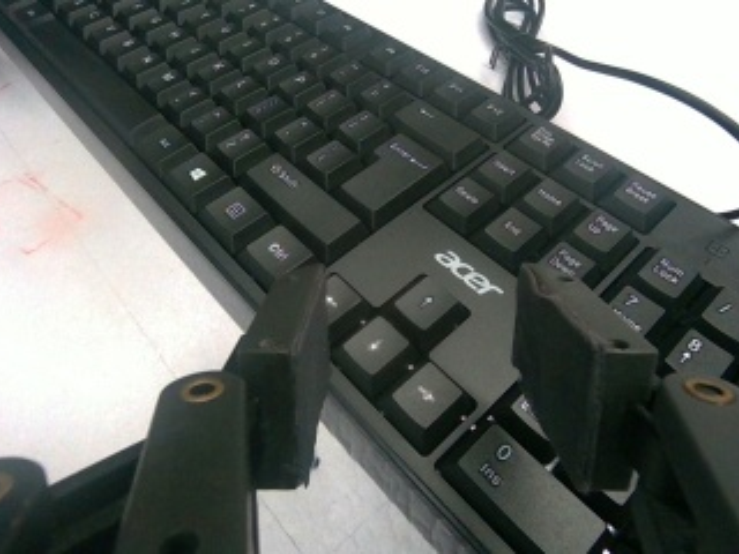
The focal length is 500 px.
**Please identify which of the spot at pixel (35, 206) and the spot at pixel (250, 402) is nearest the camera.**
The spot at pixel (250, 402)

**Of the spot at pixel (587, 77) and the spot at pixel (121, 139), which is a longer way from the camera?**
The spot at pixel (587, 77)

**Has the spot at pixel (499, 407) got more than 5 centimetres of space between it and the camera? (yes/no)**
Yes

**Distance, the spot at pixel (499, 407) to the spot at pixel (35, 206)?**
About 19 centimetres

**The spot at pixel (40, 84) from the spot at pixel (121, 139), distance?**
About 9 centimetres

**Find the distance between the spot at pixel (525, 301) and the camera.**
About 9 centimetres

**Kindly provide the distance between the spot at pixel (250, 402) and the spot at pixel (587, 77).**
About 24 centimetres

